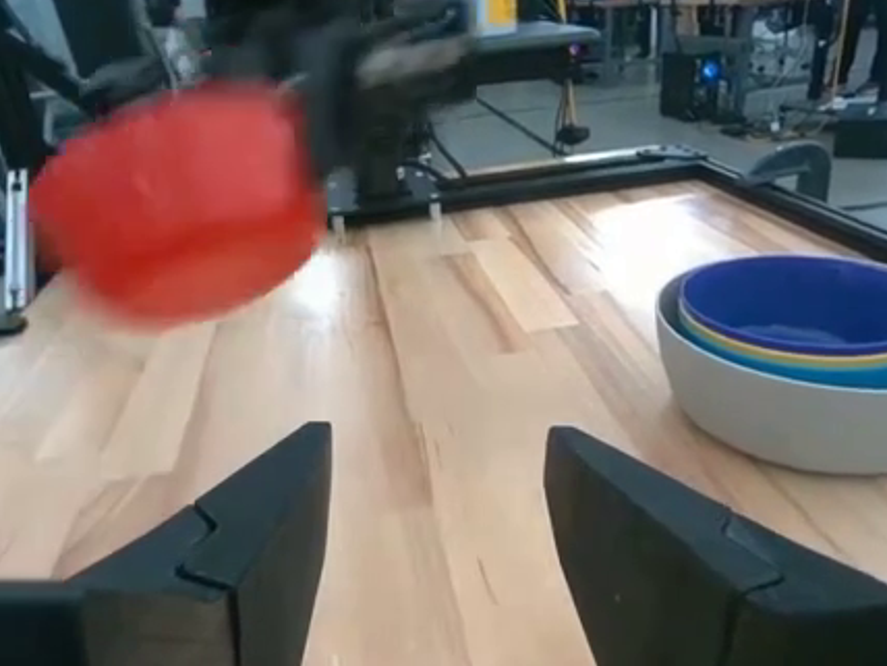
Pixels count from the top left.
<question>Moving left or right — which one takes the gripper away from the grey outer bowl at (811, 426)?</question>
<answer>left</answer>
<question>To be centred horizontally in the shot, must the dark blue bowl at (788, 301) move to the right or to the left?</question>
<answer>left</answer>
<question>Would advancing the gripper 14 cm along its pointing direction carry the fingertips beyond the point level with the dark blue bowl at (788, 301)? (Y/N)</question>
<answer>N</answer>
